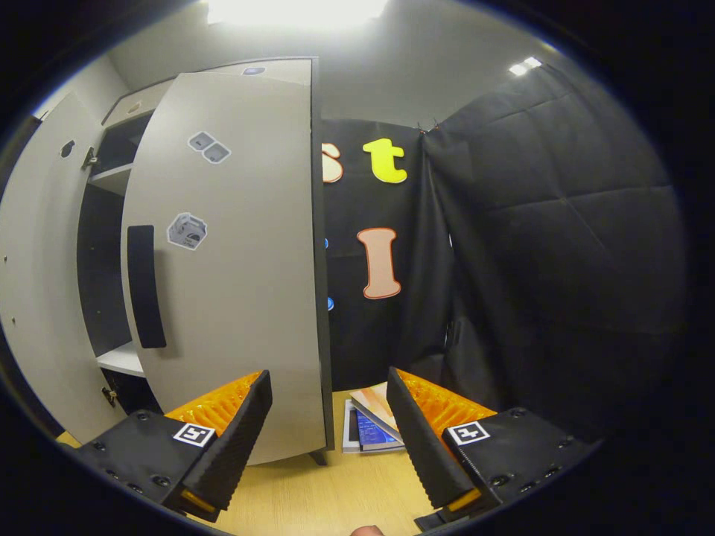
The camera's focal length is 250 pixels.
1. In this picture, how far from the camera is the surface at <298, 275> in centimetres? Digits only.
31.8
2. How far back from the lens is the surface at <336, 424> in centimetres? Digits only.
57.1
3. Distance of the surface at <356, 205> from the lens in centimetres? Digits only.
97.3
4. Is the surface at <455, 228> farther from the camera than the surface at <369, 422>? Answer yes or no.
yes
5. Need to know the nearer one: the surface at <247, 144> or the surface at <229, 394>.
surface at <229, 394>
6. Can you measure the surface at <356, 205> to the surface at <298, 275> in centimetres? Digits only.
72.7
